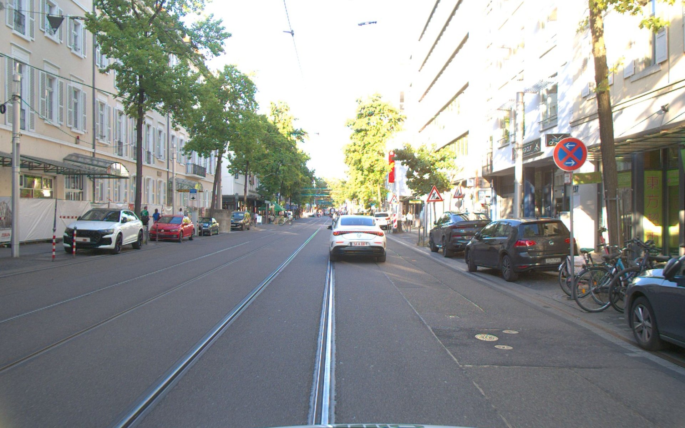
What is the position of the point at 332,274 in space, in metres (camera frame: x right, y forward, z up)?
(-0.40, 14.75, -1.55)

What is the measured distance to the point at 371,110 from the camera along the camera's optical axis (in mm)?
64190

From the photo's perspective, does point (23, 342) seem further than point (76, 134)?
No

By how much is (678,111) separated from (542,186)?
45.0 ft

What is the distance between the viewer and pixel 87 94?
3280 centimetres

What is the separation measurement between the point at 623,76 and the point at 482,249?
7.23 meters

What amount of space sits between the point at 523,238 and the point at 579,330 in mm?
5923

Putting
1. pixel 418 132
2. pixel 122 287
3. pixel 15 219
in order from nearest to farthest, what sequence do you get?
pixel 122 287
pixel 15 219
pixel 418 132

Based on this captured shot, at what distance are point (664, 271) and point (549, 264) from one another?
22.6ft

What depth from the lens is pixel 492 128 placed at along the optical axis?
32318 millimetres

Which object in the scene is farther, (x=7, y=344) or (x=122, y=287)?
(x=122, y=287)

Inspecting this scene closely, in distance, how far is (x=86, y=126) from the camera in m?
32.7

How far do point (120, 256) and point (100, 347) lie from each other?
52.2ft

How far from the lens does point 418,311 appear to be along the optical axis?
30.1 feet

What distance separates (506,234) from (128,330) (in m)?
9.53

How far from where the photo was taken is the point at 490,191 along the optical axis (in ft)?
118

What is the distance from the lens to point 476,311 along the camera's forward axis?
9.14 meters

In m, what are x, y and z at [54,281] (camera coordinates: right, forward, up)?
(-6.41, 12.57, -1.49)

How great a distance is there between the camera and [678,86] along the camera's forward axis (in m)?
14.8

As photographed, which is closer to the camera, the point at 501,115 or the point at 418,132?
the point at 501,115

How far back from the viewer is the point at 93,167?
2999 centimetres

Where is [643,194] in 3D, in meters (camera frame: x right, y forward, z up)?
(8.73, 17.02, 0.44)

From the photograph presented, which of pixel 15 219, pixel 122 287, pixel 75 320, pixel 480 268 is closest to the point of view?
pixel 75 320
